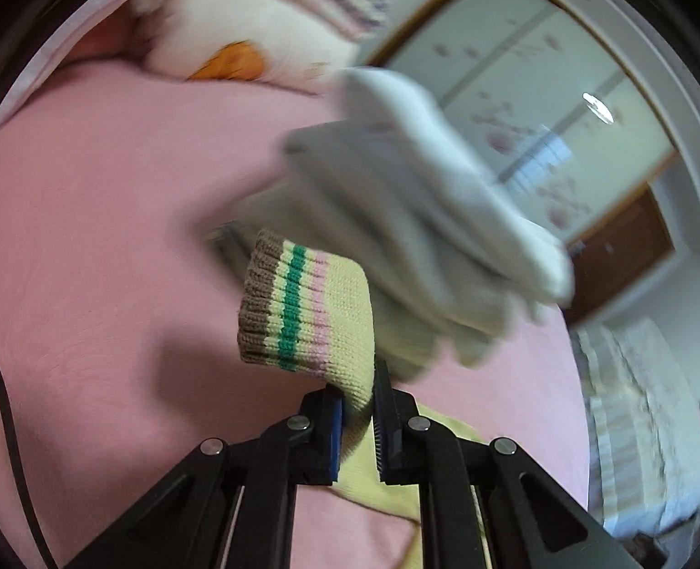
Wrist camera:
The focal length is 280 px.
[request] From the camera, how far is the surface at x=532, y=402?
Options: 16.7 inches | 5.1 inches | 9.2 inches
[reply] 16.7 inches
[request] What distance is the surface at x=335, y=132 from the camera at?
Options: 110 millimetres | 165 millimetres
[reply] 165 millimetres
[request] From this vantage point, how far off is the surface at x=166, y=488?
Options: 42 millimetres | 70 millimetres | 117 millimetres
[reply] 42 millimetres
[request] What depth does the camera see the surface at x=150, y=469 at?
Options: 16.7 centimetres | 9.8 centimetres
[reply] 9.8 centimetres
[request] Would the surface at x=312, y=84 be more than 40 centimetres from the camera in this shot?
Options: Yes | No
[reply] Yes
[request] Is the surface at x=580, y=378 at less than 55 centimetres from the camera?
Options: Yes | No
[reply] No
